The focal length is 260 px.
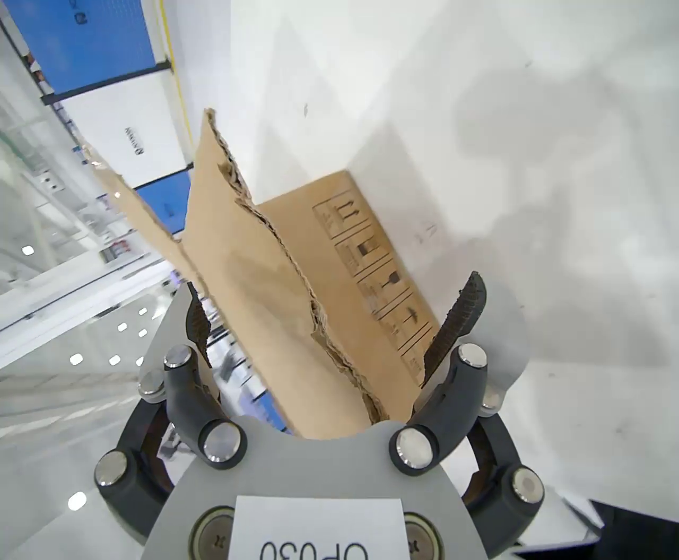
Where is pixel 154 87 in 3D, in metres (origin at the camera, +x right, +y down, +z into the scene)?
(-1.730, -1.852, 2.506)

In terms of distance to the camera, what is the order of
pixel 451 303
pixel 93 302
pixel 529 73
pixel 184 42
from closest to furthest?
1. pixel 529 73
2. pixel 451 303
3. pixel 184 42
4. pixel 93 302

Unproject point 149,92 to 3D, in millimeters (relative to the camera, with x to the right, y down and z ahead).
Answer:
(-1790, -1809, 2515)

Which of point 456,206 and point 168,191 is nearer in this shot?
point 456,206

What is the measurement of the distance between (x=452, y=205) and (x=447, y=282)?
73 mm

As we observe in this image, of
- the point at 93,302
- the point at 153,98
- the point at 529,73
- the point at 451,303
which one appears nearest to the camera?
the point at 529,73

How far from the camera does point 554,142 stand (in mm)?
113

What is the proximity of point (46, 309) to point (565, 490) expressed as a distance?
5050 mm

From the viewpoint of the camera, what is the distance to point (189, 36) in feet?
5.80

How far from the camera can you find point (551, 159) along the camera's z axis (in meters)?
0.12

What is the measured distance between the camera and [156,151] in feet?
10.18

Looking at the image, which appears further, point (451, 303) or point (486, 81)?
point (451, 303)

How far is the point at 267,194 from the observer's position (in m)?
0.44

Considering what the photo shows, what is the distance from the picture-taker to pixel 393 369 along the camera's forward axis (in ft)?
0.73

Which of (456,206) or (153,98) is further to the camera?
(153,98)

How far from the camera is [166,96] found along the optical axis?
104.10 inches

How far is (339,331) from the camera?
0.21m

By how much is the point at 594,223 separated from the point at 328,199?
0.593ft

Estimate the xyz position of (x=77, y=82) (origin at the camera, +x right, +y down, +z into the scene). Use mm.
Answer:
(-2145, -1626, 2035)

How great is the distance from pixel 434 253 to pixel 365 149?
0.349ft

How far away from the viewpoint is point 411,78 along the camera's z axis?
0.15 m

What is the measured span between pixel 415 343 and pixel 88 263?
4882 millimetres

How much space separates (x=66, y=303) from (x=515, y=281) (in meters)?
4.93
